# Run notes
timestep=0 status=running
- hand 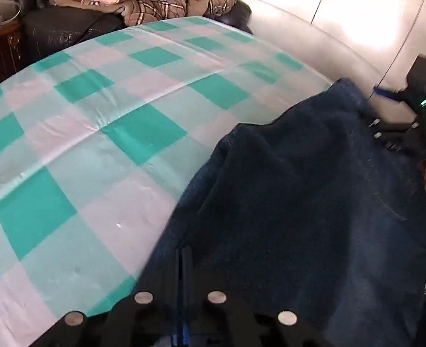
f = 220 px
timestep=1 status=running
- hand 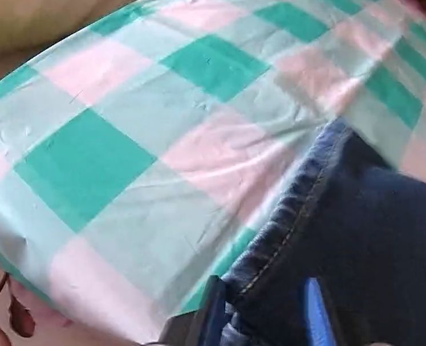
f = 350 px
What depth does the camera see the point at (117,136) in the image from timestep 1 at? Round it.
7 inches
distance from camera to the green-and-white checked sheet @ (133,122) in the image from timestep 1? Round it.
7 inches
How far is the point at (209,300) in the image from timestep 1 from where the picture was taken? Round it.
4 inches
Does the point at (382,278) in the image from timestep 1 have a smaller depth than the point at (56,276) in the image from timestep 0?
no
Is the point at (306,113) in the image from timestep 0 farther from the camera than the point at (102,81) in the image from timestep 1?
yes
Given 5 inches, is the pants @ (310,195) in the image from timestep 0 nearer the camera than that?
no
